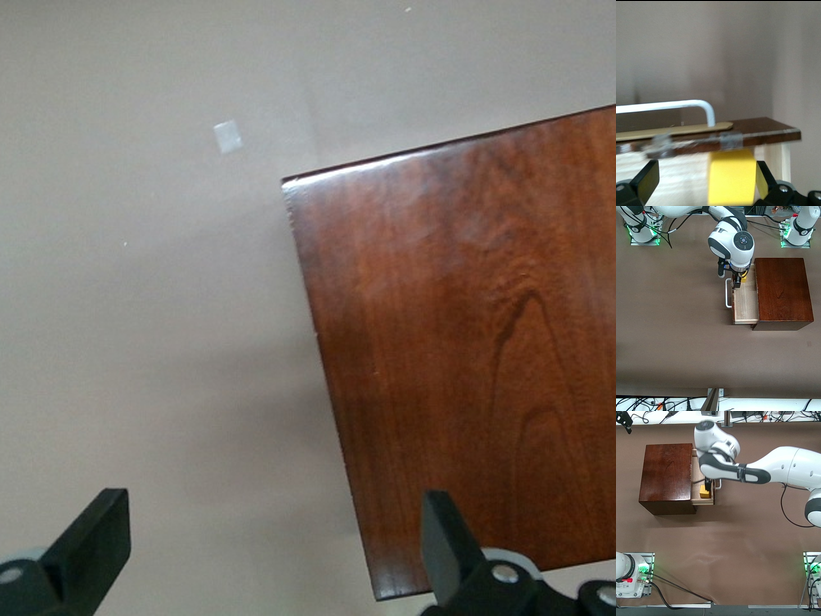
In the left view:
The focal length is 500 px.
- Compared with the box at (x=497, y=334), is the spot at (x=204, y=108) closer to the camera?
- no
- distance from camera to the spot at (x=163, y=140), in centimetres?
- I'd estimate 54.2 centimetres.
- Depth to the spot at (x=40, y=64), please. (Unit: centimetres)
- Close to 52.9 centimetres.
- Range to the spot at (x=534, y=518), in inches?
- 15.1 inches from the camera.
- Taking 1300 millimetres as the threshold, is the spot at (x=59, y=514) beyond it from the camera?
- no
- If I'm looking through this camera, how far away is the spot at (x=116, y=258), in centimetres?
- The spot at (x=116, y=258) sits about 56.5 centimetres away.
